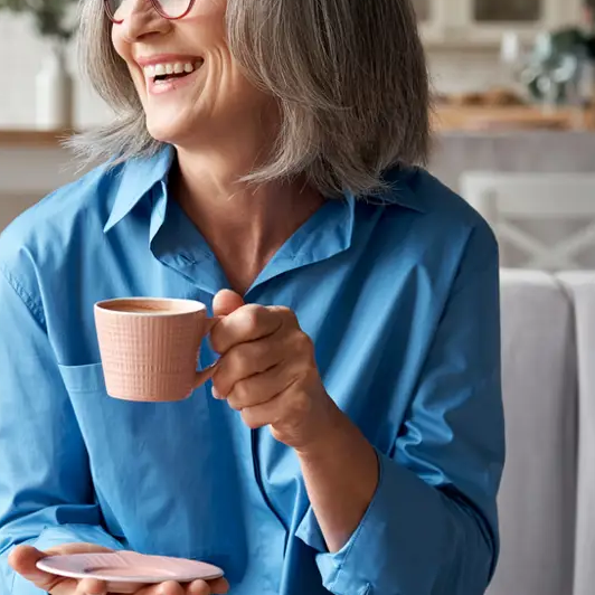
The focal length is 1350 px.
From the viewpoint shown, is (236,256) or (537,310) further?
(537,310)

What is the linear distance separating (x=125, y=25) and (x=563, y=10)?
581cm

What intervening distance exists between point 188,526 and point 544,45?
3427mm

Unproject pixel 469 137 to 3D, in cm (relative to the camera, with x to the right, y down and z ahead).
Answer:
(43, -40, 337)

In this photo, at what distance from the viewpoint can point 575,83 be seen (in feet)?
14.3

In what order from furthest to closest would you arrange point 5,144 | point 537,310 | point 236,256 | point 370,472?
point 5,144 → point 537,310 → point 236,256 → point 370,472

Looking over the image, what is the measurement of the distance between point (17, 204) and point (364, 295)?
2.90 m

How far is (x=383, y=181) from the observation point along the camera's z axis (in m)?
1.24

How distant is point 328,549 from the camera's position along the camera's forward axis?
1.09 m

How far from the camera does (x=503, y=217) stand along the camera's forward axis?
3326mm

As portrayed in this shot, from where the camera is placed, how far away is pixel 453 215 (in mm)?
1226

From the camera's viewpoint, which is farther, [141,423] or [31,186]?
[31,186]

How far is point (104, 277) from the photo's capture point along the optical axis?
1.21m

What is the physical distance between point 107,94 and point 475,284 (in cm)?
40

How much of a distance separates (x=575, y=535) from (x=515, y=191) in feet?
5.60

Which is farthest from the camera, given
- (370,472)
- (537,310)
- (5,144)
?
(5,144)

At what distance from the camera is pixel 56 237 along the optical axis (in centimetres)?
122

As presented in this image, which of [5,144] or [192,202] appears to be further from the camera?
[5,144]

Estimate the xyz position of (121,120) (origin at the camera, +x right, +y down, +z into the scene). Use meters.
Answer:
(-0.17, -0.17, 1.31)

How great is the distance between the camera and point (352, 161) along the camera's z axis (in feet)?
3.99

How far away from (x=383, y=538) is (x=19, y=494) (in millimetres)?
336

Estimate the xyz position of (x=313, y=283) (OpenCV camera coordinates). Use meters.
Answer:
(0.01, -0.01, 1.20)

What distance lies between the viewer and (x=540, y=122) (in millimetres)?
3963
